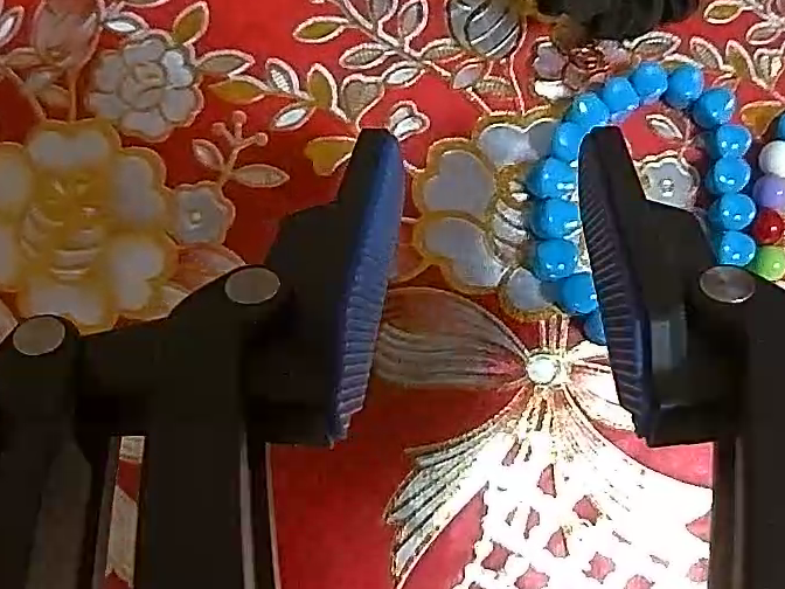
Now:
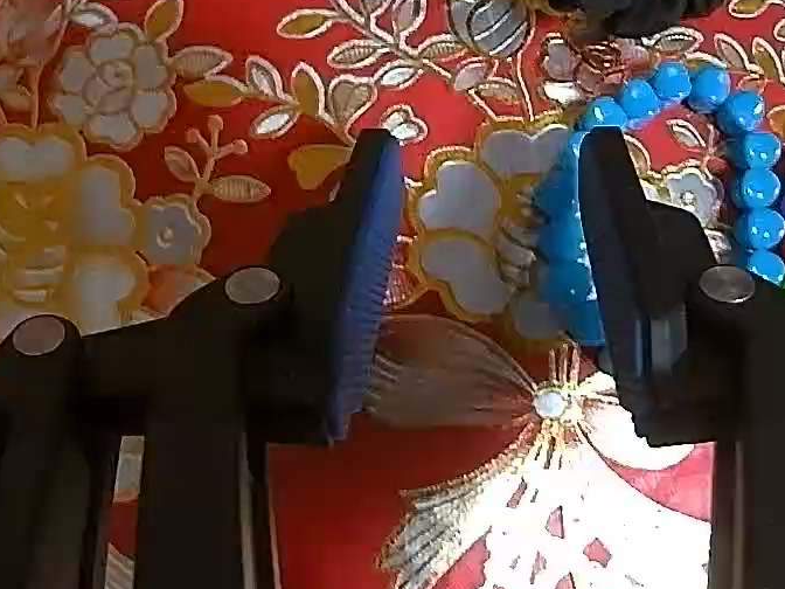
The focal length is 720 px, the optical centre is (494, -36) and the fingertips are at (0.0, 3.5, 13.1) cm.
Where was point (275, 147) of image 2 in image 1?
[292, 139]
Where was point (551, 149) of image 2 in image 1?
[541, 141]
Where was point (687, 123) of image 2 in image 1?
[665, 117]
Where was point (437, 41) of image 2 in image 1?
[438, 44]
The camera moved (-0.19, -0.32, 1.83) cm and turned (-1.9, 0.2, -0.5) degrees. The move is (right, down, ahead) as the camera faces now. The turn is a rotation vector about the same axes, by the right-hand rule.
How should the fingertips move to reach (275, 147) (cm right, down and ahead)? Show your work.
Match in image 1: (292, 139)
Lens distortion: noticeable, but triangulation still works here
Corrected for the turn = (292, 139) rotated by (1.9, -0.2, 0.5) degrees = (289, 112)
Parallax in y = 112 − 147 = -35 px
Pixels from centre = 112 − (-36) = 148 px
Depth = (focal length × move down − pixels from centre × move ahead) / parallax = (720 × (-0.32) − 148 × 1.83) / (-35) = (-230.4 − 270.84) / (-35) = -501.24 / (-35) = 14.3 cm
Right of the camera ≈ -4.6 cm
Down from the camera ≈ 3.8 cm
From the fingertips = (right, down, depth) − fingertips = (-4.6, 3.8, 14.3) − (0.0, 3.5, 13.1) = (-4.6, 0.3, 1.2) cm
Between the fingers? maybe
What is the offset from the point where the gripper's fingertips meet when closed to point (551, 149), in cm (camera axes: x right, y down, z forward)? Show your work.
Match in image 1: (541, 141)
Lens distortion: small
Corrected for the turn = (541, 141) rotated by (1.9, -0.2, 0.5) degrees = (537, 116)
Parallax in y = 116 − 149 = -33 px
Pixels from centre = 116 − (-36) = 152 px
Depth = (focal length × move down − pixels from centre × move ahead) / parallax = (720 × (-0.32) − 152 × 1.83) / (-33) = (-230.4 − 278.16) / (-33) = -508.56 / (-33) = 15.4 cm
Right of the camera ≈ 1.3 cm
Down from the camera ≈ 4.1 cm
From the fingertips = (right, down, depth) − fingertips = (1.3, 4.1, 15.4) − (0.0, 3.5, 13.1) = (1.3, 0.6, 2.3) cm
Between the fingers? no
